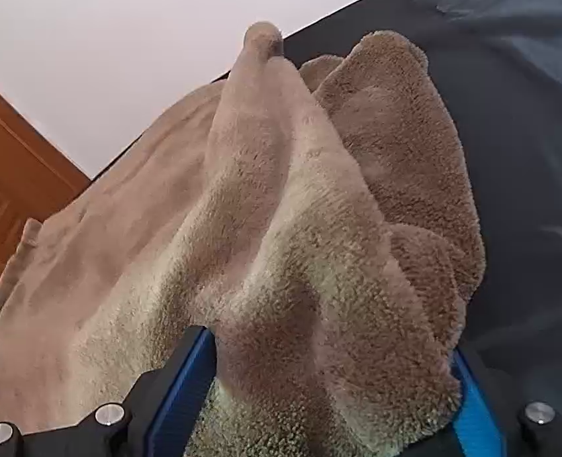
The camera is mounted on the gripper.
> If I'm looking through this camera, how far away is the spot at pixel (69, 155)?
1710 millimetres
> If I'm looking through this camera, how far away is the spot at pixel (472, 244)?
112 millimetres
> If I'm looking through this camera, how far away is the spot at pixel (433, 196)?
122 millimetres
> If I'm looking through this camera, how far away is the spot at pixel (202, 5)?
1254 millimetres
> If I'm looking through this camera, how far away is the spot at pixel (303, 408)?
100 millimetres
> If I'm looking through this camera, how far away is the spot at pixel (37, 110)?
1535 millimetres
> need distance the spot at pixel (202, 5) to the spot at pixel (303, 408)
1434 millimetres
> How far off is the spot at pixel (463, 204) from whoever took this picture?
118 millimetres
